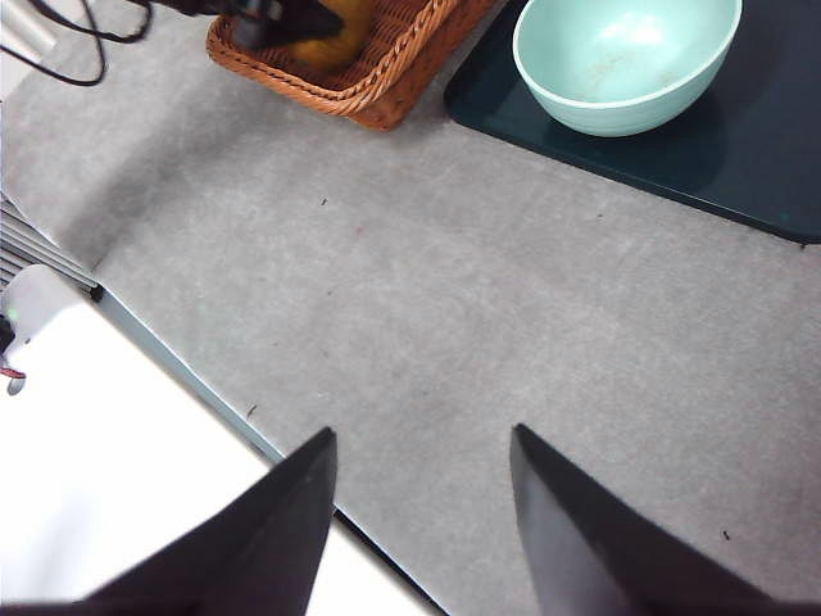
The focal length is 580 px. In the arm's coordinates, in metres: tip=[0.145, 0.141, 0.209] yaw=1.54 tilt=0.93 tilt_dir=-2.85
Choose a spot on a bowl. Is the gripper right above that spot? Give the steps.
Bowl: at (624, 58)
Going straight down, the gripper lands at: (573, 543)
Gap right in the picture ≈ 0.067 m
Gap up in the picture ≈ 0.282 m
Picture right, in the arm's axes = (cos(yaw), sin(yaw)) = (cos(1.54), sin(1.54)) = (0.031, 1.000)
Picture up, in the arm's axes = (-sin(yaw), cos(yaw)) = (-1.000, 0.031)
Move = gap right × picture right + gap up × picture up = 0.067 × (0.031, 1.000) + 0.282 × (-1.000, 0.031) = (-0.280, 0.076) m
Target = tip + move = (0.145, 0.141) + (-0.280, 0.076) = (-0.135, 0.217) m
Length of the move = √((-0.280)² + 0.076²) = 0.290 m
Lined up (within 0.02 m)? 0.290 ≥ 0.02, so no
